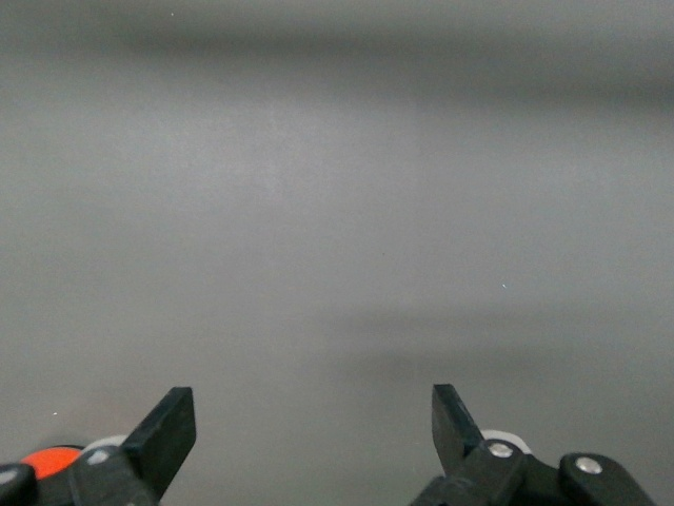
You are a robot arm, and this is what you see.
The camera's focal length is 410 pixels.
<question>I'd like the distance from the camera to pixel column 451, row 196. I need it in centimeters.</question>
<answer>about 60.5 centimeters</answer>
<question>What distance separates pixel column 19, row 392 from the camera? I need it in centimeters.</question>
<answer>about 63.3 centimeters</answer>
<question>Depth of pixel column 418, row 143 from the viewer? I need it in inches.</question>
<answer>about 23.4 inches</answer>
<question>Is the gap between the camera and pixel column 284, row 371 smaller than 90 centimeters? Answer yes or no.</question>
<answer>yes</answer>
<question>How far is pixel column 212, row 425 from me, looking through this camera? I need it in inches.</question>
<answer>about 25.3 inches</answer>
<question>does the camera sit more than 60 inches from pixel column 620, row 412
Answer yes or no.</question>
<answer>no</answer>
